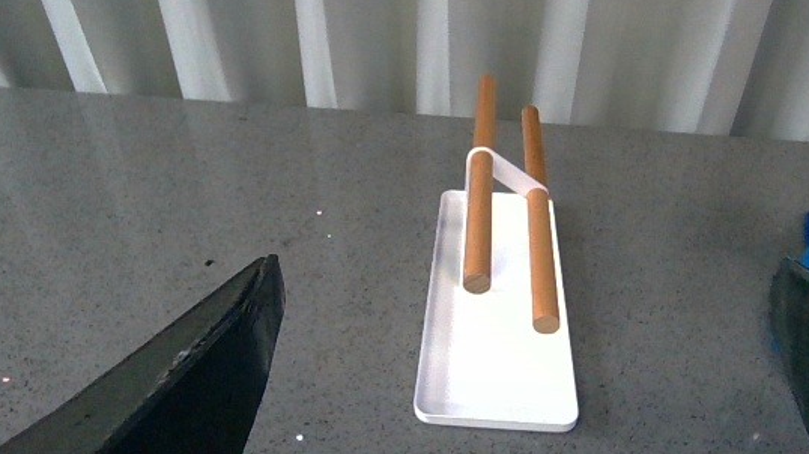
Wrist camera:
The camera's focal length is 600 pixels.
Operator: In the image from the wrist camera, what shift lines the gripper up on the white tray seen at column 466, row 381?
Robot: left: 8 mm, down: 270 mm
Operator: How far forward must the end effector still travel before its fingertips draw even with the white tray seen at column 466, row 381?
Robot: 202 mm
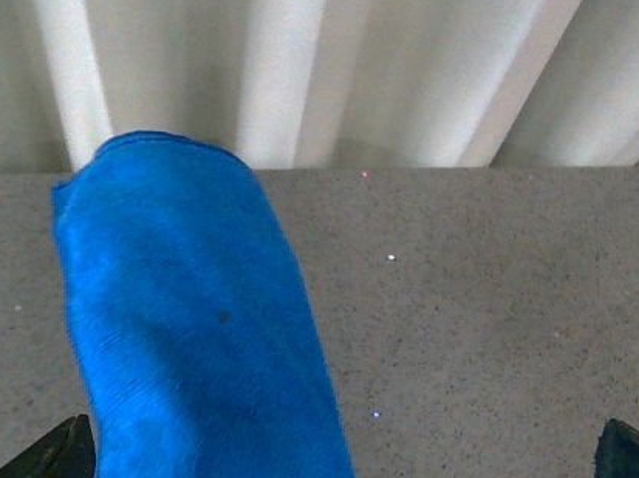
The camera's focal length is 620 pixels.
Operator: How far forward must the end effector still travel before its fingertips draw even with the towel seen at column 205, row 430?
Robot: 116 mm
